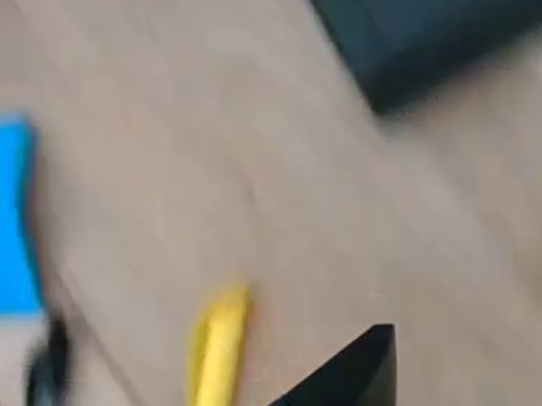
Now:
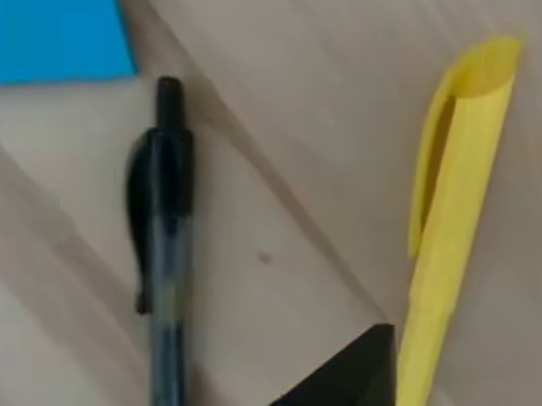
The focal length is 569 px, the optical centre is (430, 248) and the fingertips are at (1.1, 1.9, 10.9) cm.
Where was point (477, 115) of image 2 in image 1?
[223, 331]
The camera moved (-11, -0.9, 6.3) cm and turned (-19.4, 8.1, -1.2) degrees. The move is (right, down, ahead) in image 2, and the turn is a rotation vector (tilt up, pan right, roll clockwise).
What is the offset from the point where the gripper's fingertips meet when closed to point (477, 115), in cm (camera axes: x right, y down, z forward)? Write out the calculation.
In image 1: (223, 331)
Lens distortion: small
Without the rotation = (223, 331) rotated by (19.4, -8.1, 1.2) degrees = (123, 129)
Shift in x = 123 − 477 = -354 px
Pixels from centre = 123 − 430 = -307 px
Depth = (focal length × move right − pixels from centre × move ahead) ÷ shift = (569 × (-11) − (-307) × 6.3) ÷ (-354) = (-6259 − (-1934.1)) ÷ (-354) = -4324.9 ÷ (-354) = 12.2 cm
Right of the camera = (x − centre x) × depth ÷ focal length = (477 − 430) × 12.2 ÷ 569 = 1.0 cm
Down from the camera = (y − centre y) × depth ÷ focal length = (115 − 248) × 12.2 ÷ 569 = -2.9 cm
Offset = (right, down, depth) − fingertips = (1.0, -2.9, 12.2) − (1.1, 1.9, 10.9) = (-0.1, -4.8, 1.3) cm
Between the fingers? no
